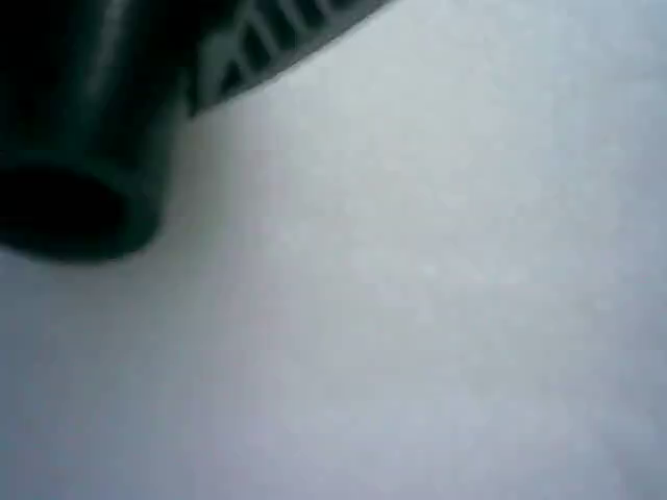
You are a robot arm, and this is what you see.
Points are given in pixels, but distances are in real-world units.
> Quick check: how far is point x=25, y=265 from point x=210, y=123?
63 millimeters.
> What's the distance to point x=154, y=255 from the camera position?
127 millimeters.
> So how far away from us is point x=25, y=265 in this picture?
126 millimeters.
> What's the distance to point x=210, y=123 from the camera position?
115 millimeters.
